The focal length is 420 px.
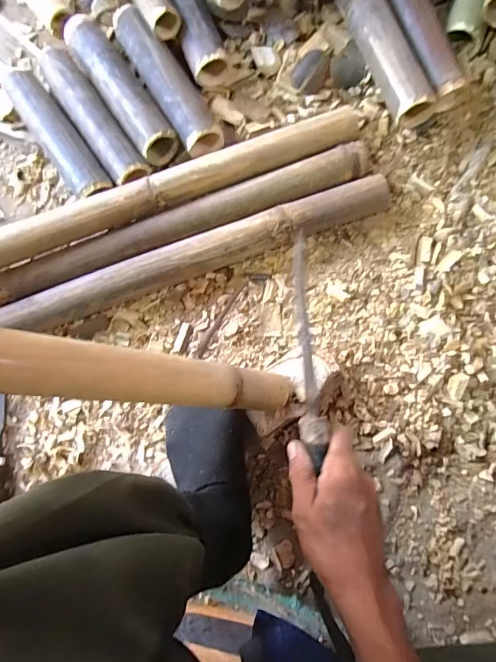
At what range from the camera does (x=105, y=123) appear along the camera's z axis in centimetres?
61.1

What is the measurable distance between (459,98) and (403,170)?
128mm

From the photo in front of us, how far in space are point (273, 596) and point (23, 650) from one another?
0.43 m

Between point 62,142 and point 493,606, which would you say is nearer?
point 493,606

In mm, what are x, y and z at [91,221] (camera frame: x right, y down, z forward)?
(-210, -147, 561)

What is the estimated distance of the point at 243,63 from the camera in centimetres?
64.6

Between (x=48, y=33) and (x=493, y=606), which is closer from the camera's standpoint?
(x=493, y=606)

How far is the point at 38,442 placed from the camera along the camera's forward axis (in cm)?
59.3

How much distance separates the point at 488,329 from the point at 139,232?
0.51 meters

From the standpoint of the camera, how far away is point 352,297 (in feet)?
1.99

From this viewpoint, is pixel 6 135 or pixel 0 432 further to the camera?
pixel 6 135

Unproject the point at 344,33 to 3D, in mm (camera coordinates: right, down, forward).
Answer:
(148, -458, 642)

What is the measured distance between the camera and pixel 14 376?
0.30 meters

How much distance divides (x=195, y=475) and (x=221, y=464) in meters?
0.04

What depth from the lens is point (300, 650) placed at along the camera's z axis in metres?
0.41

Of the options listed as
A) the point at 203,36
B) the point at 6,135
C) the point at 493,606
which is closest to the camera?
the point at 493,606

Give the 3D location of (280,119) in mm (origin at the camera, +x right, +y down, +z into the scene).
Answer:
(50, -325, 640)

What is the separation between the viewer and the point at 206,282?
0.62 m

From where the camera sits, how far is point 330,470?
38.2cm

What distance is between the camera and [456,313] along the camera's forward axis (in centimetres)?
58.8

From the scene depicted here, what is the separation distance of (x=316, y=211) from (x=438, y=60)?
0.902ft

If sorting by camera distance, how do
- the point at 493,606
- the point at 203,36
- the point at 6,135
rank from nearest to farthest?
1. the point at 493,606
2. the point at 203,36
3. the point at 6,135

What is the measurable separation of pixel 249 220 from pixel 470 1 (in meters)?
0.45
